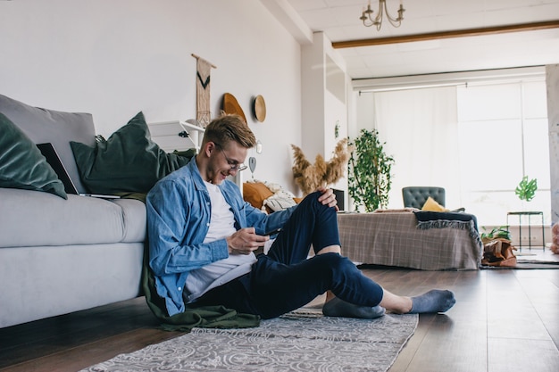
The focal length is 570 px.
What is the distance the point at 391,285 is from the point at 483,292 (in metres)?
0.57

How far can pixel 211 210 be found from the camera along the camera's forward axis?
2.27 metres

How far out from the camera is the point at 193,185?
222 cm

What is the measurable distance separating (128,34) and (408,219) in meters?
2.67

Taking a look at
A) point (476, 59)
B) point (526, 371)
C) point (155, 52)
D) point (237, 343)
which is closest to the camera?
point (526, 371)

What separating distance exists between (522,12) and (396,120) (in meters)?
3.28

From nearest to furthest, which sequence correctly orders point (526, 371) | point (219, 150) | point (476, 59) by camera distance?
point (526, 371) → point (219, 150) → point (476, 59)

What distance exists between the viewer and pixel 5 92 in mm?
2945

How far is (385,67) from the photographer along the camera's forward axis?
950 centimetres

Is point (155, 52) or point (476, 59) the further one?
point (476, 59)

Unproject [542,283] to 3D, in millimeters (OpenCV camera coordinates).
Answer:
(1703, 630, 3715)

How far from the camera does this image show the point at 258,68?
20.9 feet

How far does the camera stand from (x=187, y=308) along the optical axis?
88.0 inches

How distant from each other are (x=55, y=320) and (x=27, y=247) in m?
0.95

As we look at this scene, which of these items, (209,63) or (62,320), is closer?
(62,320)

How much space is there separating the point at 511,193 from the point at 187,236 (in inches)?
333

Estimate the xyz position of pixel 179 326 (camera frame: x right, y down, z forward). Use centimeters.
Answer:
(-37, 52, 211)

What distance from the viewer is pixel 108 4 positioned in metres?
3.76

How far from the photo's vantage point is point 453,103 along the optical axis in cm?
979

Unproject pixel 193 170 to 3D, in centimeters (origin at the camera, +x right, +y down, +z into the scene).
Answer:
(-34, -6, 228)

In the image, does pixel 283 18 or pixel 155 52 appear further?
pixel 283 18

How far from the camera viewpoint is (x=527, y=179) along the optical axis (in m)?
9.12

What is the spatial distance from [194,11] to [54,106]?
6.67 feet
